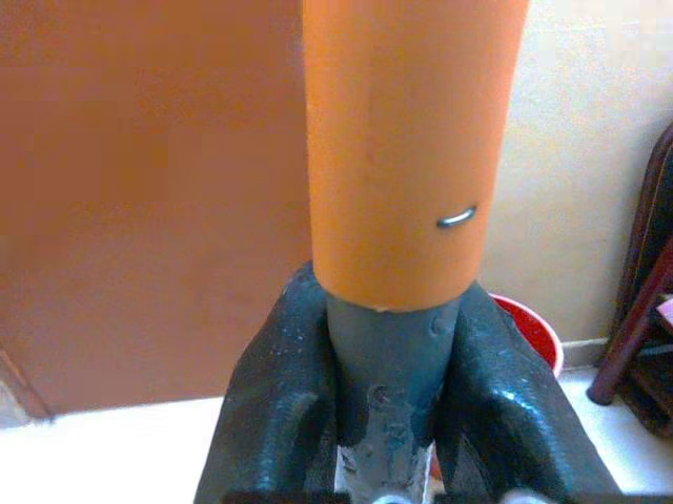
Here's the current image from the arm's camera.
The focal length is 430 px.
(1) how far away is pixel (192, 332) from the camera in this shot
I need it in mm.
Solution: 879 mm
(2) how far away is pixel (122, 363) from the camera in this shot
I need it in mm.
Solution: 905 mm
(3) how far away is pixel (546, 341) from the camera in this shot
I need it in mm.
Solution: 780 mm
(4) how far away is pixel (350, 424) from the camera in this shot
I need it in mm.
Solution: 74 mm
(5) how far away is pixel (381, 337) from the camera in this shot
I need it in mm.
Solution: 61 mm
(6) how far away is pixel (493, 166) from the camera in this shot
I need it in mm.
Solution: 59 mm
